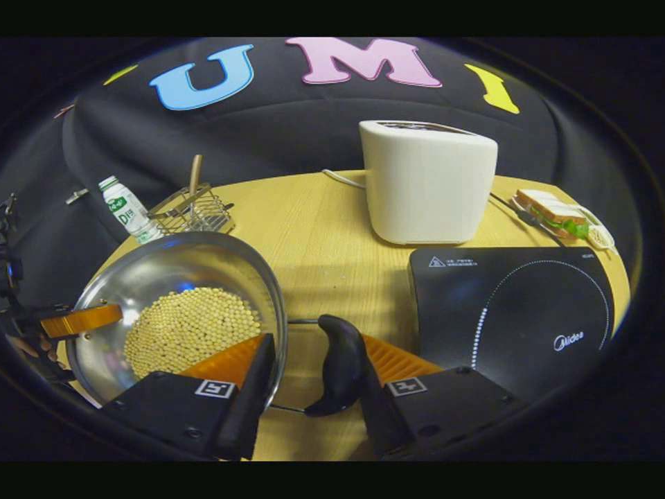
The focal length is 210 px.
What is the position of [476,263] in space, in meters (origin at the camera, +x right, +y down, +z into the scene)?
(0.135, 0.010, 0.156)

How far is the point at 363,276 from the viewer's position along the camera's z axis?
0.219 metres

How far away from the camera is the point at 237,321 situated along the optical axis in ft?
0.565

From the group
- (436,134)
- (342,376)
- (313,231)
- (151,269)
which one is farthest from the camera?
(313,231)

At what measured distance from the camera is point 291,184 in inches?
16.98

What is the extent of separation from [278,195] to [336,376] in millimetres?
383

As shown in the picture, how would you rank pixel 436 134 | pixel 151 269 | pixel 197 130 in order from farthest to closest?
1. pixel 197 130
2. pixel 151 269
3. pixel 436 134

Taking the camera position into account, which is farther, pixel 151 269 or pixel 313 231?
pixel 313 231

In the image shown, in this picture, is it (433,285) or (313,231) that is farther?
(313,231)

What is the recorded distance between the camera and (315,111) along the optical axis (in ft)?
1.407

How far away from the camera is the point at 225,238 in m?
0.182

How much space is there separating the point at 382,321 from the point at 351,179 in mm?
335

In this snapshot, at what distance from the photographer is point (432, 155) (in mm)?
147

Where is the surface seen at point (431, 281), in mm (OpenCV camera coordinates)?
(80, 27, 151)

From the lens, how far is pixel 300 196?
0.378 m

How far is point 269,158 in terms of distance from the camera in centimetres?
55.0

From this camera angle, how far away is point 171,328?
159mm

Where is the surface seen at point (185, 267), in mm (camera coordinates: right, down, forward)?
(-168, 20, 196)

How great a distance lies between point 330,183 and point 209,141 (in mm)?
464

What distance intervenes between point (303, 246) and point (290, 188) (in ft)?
0.674

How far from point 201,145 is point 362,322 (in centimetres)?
73.0

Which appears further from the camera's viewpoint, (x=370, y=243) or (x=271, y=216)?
(x=271, y=216)

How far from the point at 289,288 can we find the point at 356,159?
0.492 m
